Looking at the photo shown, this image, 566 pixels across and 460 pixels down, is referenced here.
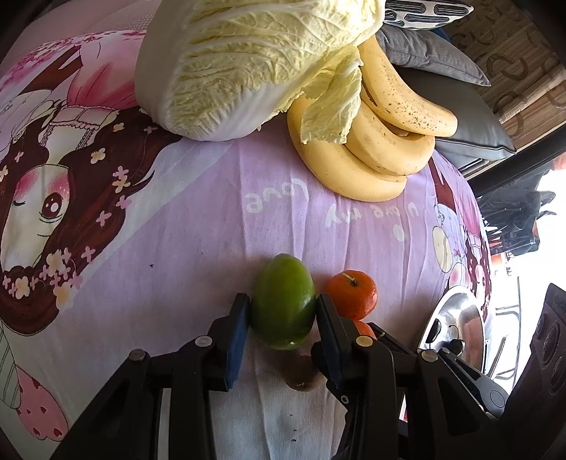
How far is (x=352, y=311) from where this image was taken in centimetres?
13.4

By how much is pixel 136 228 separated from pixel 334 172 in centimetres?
14.5

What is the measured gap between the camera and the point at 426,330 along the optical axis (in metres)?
0.15

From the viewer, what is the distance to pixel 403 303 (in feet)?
0.59

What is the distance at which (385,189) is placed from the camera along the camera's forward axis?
197 mm

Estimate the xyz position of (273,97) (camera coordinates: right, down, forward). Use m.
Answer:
(-0.005, -0.069, 0.101)

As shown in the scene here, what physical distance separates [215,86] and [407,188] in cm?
24.8

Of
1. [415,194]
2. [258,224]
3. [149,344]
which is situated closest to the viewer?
[149,344]

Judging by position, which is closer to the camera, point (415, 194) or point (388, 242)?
point (388, 242)

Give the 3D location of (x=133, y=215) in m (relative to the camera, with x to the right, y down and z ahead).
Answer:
(-0.091, -0.010, 0.114)

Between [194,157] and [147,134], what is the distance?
0.04m

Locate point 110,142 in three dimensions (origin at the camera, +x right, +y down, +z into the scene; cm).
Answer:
(-12.5, -6.7, 11.8)

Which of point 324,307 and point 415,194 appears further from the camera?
point 415,194

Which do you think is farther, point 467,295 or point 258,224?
point 467,295

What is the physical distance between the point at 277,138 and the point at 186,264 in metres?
0.12

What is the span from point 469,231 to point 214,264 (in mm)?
437

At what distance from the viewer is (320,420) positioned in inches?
4.60

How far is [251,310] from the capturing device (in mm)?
114

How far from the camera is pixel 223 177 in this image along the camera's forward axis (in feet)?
0.48

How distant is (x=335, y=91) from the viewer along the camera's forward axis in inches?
3.55

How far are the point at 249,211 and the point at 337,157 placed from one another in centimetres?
7.8

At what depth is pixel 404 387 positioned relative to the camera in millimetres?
60

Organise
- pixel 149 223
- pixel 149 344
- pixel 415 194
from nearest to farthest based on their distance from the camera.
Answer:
pixel 149 344
pixel 149 223
pixel 415 194
